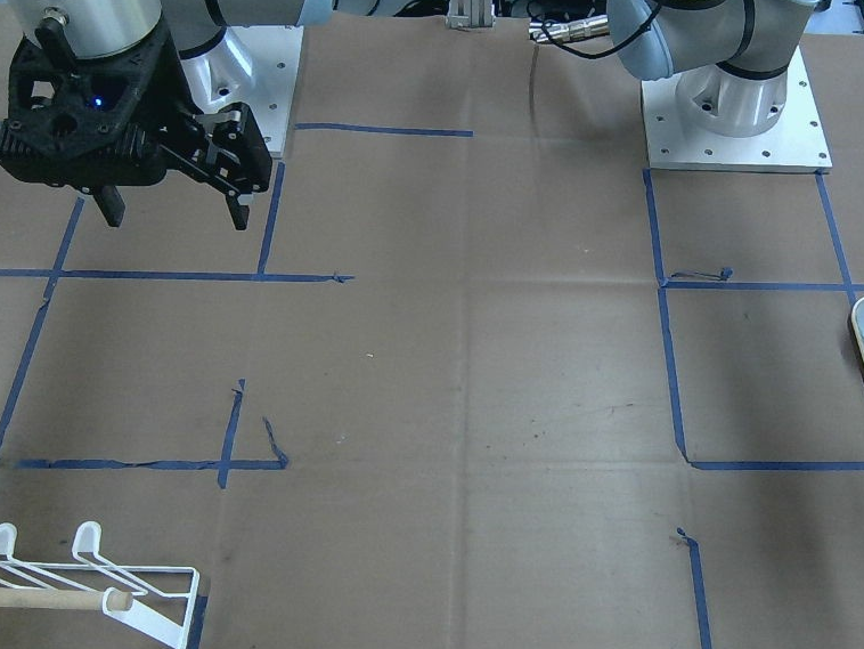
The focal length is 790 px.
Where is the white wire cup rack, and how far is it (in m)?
(82, 633), 0.746 m
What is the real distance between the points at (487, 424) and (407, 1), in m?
1.747
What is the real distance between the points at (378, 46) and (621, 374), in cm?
62.9
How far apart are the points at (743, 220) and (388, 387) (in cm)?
51.1
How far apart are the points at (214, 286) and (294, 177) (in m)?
0.189
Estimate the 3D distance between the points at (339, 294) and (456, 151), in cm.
27.3
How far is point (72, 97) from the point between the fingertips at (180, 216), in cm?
17.3
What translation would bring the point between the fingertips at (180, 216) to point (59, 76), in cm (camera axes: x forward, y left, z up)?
-16.9, -0.8, 4.8
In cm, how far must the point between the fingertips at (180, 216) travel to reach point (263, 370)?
32.4
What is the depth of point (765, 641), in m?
0.780
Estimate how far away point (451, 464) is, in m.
0.854
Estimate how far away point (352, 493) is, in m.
0.833
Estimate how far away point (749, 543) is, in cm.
82.8
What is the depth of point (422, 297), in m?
0.954
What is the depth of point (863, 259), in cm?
101.3
